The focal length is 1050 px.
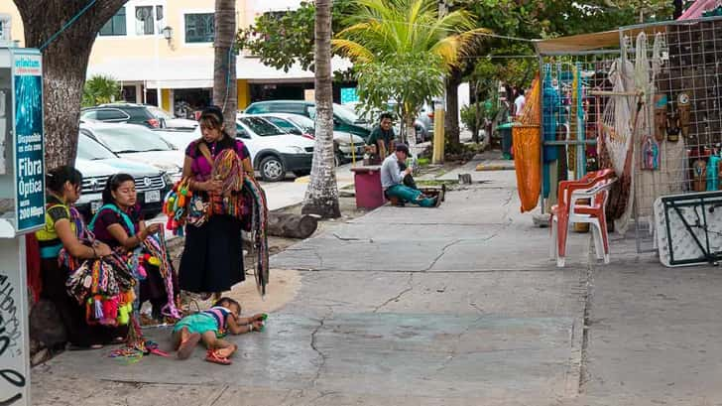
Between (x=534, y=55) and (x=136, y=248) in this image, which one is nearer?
(x=136, y=248)

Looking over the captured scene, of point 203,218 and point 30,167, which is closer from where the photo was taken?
point 30,167

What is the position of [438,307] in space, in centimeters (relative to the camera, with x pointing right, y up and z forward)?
(63, -84, 852)

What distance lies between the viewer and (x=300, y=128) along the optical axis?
26.7 m

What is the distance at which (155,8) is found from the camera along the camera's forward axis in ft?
144

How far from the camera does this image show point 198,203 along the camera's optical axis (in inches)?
324

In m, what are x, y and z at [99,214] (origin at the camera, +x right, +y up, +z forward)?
(-1.85, -0.08, 7.43)

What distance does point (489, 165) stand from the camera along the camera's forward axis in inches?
978

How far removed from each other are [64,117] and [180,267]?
151cm

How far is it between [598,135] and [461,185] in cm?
856

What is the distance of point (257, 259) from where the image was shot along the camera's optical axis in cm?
844

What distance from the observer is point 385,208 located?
52.3 feet

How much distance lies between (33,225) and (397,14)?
17.9 metres

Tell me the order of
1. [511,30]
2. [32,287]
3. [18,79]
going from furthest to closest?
[511,30] → [32,287] → [18,79]

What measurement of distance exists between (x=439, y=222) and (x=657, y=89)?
4654 mm

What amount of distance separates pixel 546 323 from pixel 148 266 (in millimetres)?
2961

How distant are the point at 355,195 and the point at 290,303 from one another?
28.9ft

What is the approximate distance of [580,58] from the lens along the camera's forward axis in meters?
16.9

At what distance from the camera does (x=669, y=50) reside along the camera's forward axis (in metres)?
10.2

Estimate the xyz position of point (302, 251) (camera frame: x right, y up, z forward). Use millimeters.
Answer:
(-639, -535, 11570)

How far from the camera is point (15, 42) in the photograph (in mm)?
5598

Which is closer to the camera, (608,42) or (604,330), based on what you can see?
(604,330)

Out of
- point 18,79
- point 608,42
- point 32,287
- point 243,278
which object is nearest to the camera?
point 18,79
